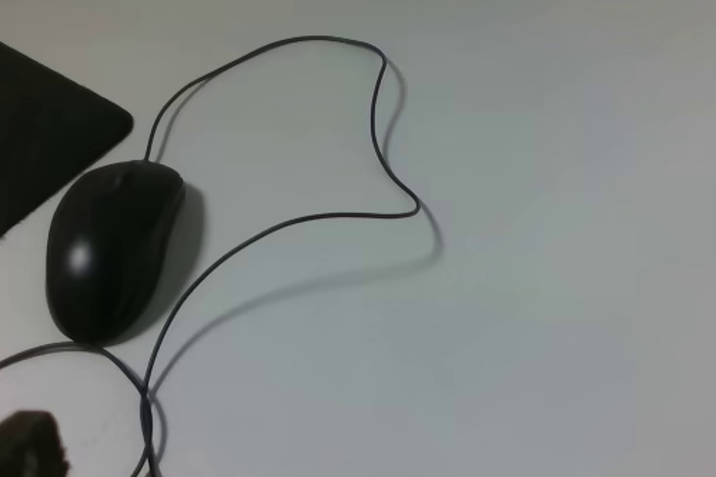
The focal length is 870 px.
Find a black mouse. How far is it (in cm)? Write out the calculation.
Position in the image: (113, 220)
Edges: (50, 231), (162, 266)
Size in pixels = sqrt((162 - 50)**2 + (266 - 231)**2) = 117 px
Actual size ~ 5.8 cm
Depth = focal length * actual size / size in pixels = 870 * 5.8 / 117 = 43.1 cm
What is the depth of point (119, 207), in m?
0.46
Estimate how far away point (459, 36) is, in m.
0.59
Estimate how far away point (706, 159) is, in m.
0.50
